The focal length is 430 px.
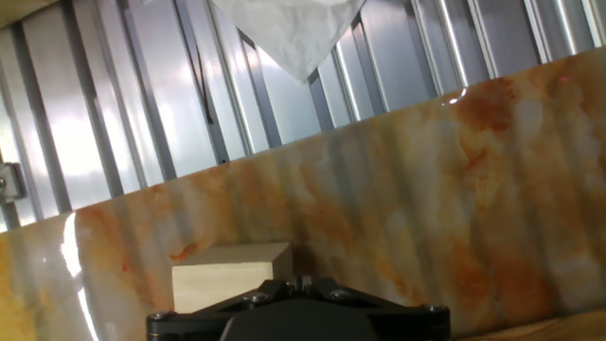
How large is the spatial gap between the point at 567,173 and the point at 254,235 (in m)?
0.227

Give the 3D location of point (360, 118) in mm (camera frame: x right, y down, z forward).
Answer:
(40, -35, 310)

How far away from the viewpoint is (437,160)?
30.6 cm

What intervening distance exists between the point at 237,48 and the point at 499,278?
24.9cm

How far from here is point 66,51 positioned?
0.313 metres

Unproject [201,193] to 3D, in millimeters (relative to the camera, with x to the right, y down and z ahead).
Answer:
(-76, 20, 309)

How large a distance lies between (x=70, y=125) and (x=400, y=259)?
0.844ft

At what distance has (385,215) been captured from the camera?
1.006 feet

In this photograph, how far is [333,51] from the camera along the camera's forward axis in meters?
0.310

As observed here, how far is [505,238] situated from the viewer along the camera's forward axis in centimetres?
30.5

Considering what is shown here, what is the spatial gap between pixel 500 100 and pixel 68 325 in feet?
1.145

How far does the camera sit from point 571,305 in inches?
11.97

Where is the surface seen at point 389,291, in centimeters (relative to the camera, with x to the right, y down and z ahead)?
(6.0, 8.9, 30.6)

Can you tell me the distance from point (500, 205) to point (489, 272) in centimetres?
4.8

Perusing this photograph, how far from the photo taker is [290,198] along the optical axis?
1.010 ft

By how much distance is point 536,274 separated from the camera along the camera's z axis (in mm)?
305

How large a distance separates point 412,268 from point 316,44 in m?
0.175

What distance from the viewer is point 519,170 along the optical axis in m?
0.305
